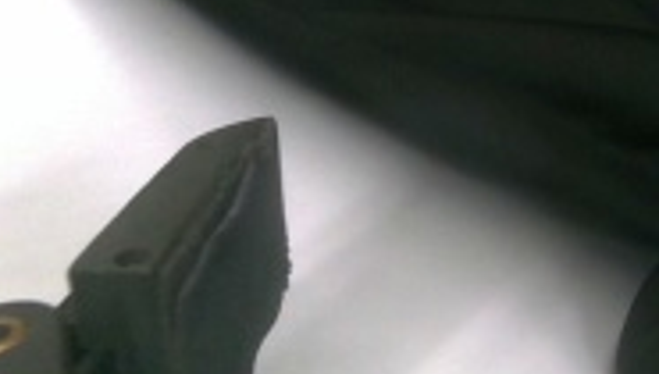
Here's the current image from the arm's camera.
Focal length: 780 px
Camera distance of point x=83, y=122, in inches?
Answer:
About 5.8 inches.
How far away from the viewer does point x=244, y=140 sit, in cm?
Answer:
9.5 centimeters from the camera.
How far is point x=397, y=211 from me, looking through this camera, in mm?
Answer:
Depth: 144 millimeters.
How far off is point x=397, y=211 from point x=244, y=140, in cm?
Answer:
I'd say 5.5 centimeters.
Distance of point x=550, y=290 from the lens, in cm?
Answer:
I'd estimate 14.0 centimeters.
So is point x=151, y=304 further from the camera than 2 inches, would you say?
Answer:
yep
